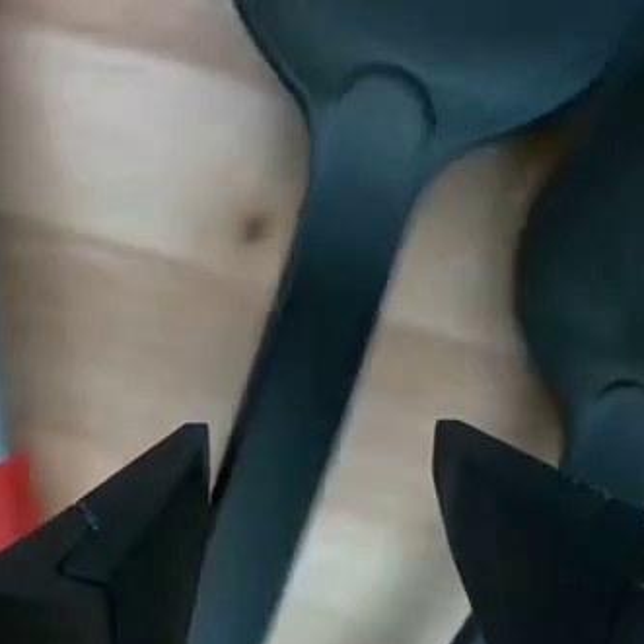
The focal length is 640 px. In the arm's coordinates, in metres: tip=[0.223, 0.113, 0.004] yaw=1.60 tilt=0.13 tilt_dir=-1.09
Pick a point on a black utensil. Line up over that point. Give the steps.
Black utensil: pixel (415, 76)
Going straight down, the gripper lands at: (337, 453)
Gap right in the picture: about 0.010 m
Gap up in the picture: about 0.060 m
Picture right, in the arm's axes = (cos(yaw), sin(yaw)) = (cos(1.60), sin(1.60)) = (-0.029, 1.000)
Picture up, in the arm's axes = (-sin(yaw), cos(yaw)) = (-1.000, -0.029)
Move = gap right * picture right + gap up * picture up = 0.010 * (-0.029, 1.000) + 0.060 * (-1.000, -0.029) = (-0.060, 0.008) m
Target = tip + move = (0.223, 0.113) + (-0.060, 0.008) = (0.163, 0.121) m
Distance to move = sqrt((-0.060)^2 + 0.008^2) = 0.061 m
Lined up before the move (within 0.02 m)? 0.061 >= 0.02, so no
